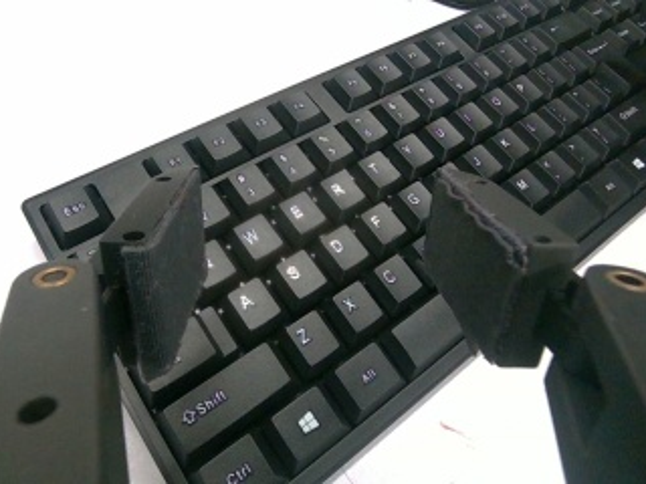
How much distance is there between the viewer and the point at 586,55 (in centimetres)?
23.4

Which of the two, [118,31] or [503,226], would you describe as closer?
[503,226]

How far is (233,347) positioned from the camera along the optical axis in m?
0.133

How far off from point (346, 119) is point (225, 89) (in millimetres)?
63

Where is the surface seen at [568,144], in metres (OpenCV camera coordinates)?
(0.108, -0.043, 0.202)

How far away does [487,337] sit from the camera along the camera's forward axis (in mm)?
86

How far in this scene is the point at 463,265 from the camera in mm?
94

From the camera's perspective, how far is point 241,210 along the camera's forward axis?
0.154 meters

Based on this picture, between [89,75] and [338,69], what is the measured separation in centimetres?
11.2

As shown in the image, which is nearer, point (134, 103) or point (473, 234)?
point (473, 234)

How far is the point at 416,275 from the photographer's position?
0.159 metres

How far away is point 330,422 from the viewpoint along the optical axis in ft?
0.424

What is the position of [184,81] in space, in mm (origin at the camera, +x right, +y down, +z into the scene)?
(-65, -75, 199)

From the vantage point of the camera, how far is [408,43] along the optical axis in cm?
21.5

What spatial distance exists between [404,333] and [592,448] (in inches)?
3.26

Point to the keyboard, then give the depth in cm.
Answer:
(465, 111), 19.7 cm

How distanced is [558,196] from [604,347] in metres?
0.145

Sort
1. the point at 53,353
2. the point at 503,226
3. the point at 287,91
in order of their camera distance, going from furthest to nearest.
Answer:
the point at 287,91
the point at 503,226
the point at 53,353
